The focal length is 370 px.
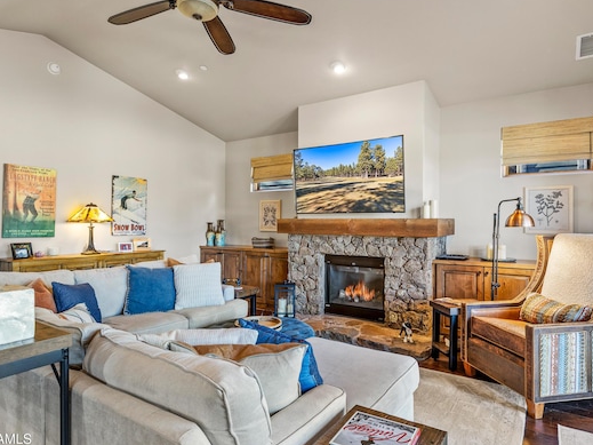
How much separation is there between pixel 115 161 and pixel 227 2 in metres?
3.56

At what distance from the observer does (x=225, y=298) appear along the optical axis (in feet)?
12.9

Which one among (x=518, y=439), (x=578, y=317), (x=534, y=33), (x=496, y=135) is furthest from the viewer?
(x=496, y=135)

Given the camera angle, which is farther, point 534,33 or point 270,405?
point 534,33

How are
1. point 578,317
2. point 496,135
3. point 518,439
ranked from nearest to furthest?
point 518,439 → point 578,317 → point 496,135

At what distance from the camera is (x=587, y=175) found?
381 centimetres

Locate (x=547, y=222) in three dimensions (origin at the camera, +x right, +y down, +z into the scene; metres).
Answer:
(2.74, 0.00, 4.00)

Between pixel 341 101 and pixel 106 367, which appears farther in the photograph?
pixel 341 101

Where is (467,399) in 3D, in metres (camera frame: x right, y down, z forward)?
(1.28, 1.32, 2.77)

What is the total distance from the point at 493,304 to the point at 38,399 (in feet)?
10.7

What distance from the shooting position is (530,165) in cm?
409

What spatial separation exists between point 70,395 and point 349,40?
359cm

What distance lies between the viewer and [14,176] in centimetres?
435

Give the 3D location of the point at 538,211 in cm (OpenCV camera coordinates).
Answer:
(267, -13, 405)

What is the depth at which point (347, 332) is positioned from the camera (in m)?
4.13

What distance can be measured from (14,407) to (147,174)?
452cm

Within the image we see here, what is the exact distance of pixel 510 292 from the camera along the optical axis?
375 cm

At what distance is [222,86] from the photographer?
16.2ft

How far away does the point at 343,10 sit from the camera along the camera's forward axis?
3.28 m

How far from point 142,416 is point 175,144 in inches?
216

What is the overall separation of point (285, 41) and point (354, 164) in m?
1.60

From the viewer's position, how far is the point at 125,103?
17.7 feet

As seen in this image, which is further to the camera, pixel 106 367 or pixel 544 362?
pixel 544 362
